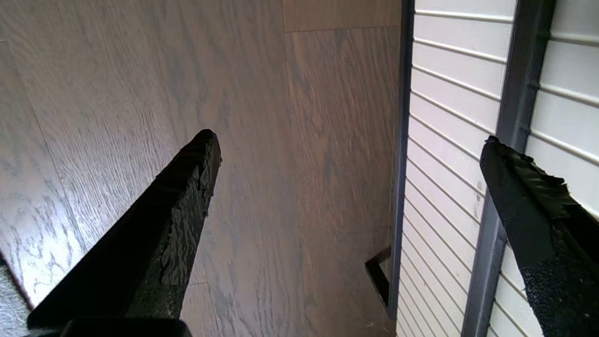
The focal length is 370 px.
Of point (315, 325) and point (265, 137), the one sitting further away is point (315, 325).
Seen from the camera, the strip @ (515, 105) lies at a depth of 16.3 centimeters.
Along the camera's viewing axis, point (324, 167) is 45.3 centimeters out.
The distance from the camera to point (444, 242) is 27.9 centimeters.
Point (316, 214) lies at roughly 47.9 centimeters from the camera.
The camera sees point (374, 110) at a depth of 43.4 centimeters.
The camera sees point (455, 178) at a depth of 25.1 centimeters.
